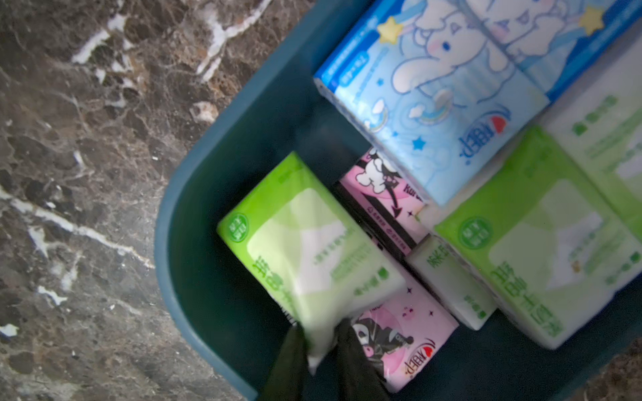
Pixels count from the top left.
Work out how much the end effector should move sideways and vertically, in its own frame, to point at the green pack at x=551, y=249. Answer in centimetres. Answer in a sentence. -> The alignment correction needed for the green pack at x=551, y=249 in the gripper's frame is 8.7cm to the right and 3.6cm up.
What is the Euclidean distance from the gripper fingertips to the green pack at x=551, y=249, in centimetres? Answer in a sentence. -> Right now, the green pack at x=551, y=249 is 9.4cm from the gripper tips.
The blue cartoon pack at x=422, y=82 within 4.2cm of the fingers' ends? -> No.
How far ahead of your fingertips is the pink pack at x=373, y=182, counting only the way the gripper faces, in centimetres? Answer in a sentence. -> The approach depth from the fingertips to the pink pack at x=373, y=182 is about 4.6cm.
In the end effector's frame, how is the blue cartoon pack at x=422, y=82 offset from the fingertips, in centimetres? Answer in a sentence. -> The fingertips will meet the blue cartoon pack at x=422, y=82 after a gripper-frame move of 3.7cm to the right, 8.8cm up and 2.9cm forward.
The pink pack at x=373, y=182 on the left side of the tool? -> No.
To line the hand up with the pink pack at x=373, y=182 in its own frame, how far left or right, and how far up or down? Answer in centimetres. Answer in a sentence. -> In the tool frame, pointing the fingers straight at the pink pack at x=373, y=182 calls for a shift of 2.7cm to the right and 4.6cm up.
